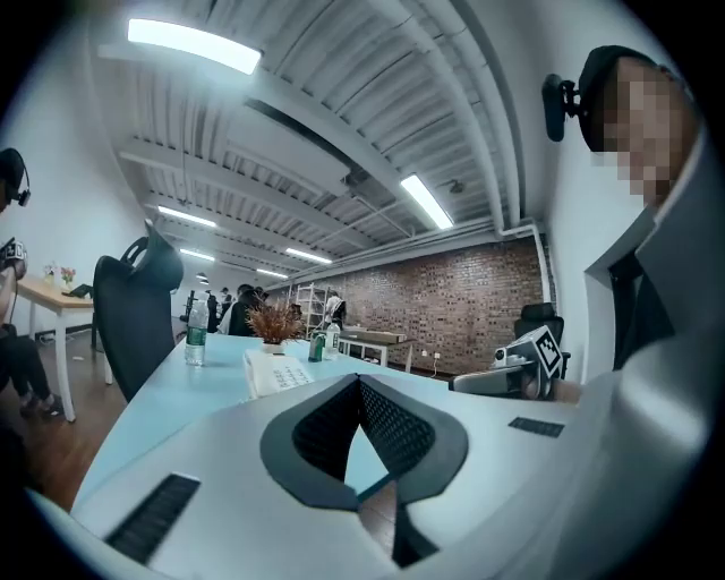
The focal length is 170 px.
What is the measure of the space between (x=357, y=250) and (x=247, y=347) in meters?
4.086

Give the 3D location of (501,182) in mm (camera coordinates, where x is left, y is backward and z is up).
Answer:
(-1941, -1782, 1480)

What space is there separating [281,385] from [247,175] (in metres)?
3.121

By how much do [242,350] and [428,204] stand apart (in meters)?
2.266

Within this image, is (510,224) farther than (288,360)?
Yes

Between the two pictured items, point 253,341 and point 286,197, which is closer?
point 253,341

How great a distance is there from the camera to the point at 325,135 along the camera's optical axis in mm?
1353

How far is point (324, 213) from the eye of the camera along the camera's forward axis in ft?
10.488

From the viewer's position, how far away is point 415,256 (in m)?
3.456

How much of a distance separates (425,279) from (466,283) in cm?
81.2

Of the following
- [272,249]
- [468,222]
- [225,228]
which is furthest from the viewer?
[272,249]

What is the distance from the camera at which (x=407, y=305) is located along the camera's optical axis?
3.522 m

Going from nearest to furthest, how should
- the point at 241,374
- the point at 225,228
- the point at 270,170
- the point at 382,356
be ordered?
1. the point at 241,374
2. the point at 382,356
3. the point at 270,170
4. the point at 225,228

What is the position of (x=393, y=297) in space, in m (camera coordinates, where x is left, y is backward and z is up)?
(-0.692, -3.761, -0.200)

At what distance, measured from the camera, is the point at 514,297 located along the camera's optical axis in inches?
90.09

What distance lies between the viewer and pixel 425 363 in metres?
3.006

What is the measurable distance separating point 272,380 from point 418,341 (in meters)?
3.249

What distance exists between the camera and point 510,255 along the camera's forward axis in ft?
7.937

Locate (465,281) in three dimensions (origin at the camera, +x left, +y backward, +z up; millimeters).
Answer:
(-1890, -2887, 127)

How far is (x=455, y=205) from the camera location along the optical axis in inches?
98.07

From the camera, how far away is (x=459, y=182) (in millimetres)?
1605

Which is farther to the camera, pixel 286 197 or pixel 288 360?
pixel 286 197

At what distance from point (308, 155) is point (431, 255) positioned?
2.845m
